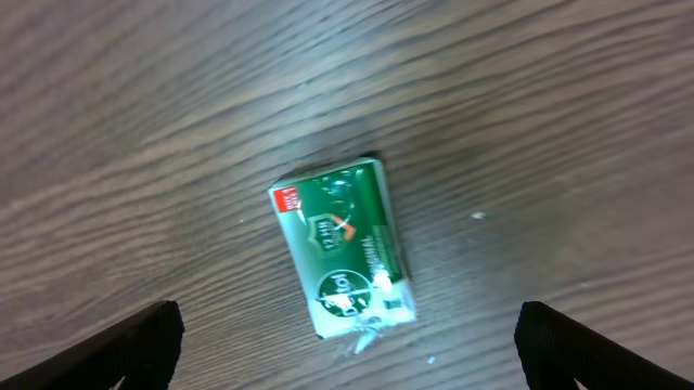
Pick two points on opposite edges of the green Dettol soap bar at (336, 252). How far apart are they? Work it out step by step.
Actual span ≈ 5.1 cm
Edges: (295, 263), (395, 237)
Span in pixels = √((395 − 295)² + (263 − 237)²) = 103 px
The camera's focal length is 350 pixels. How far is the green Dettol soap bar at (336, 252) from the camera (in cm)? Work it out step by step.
Depth = focal length × actual span ÷ span in pixels = 350 × 5.1 ÷ 103 = 17.3 cm
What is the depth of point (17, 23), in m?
0.176
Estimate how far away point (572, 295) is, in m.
0.195
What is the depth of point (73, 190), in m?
0.201
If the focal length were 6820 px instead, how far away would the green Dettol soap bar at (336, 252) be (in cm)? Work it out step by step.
Depth = focal length × actual span ÷ span in pixels = 6820 × 5.1 ÷ 103 = 337.7 cm
